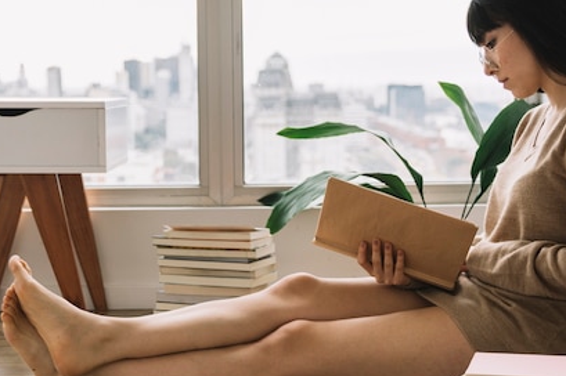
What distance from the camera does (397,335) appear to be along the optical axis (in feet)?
8.19

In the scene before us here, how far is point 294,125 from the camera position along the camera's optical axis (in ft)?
13.2

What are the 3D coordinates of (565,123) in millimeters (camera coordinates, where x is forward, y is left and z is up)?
(2456, -613, 140)

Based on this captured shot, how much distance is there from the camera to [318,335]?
2.55m

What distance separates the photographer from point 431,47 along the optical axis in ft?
13.2

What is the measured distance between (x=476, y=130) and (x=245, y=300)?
1.21 m

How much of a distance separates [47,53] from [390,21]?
47.5 inches

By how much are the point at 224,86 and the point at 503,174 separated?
4.81ft

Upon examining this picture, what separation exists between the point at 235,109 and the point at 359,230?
149 centimetres

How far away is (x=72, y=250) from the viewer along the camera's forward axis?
3.72 meters

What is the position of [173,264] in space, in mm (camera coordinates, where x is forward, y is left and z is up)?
(3461, 330, -232)

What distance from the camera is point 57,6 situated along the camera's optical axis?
4023 mm

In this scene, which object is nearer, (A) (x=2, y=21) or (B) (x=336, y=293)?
(B) (x=336, y=293)

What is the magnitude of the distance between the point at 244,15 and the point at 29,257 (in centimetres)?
111

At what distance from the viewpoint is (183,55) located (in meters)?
4.01

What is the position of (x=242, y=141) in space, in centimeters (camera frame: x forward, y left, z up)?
(398, 14, 16)

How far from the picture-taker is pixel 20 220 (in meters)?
3.90

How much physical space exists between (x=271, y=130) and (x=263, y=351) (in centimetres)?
155

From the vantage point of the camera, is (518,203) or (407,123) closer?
(518,203)

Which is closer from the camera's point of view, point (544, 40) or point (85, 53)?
point (544, 40)

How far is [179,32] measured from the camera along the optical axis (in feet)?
13.1
